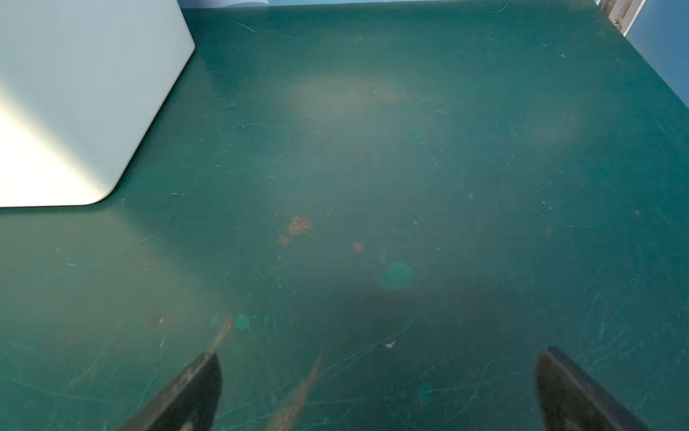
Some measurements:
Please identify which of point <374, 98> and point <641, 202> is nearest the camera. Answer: Point <641, 202>
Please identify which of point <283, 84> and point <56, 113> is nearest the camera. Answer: Point <56, 113>
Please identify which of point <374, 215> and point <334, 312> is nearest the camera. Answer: Point <334, 312>
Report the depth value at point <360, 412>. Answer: 15.4 cm
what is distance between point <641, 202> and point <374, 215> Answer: 17.6 cm
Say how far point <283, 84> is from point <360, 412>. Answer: 25.5 cm
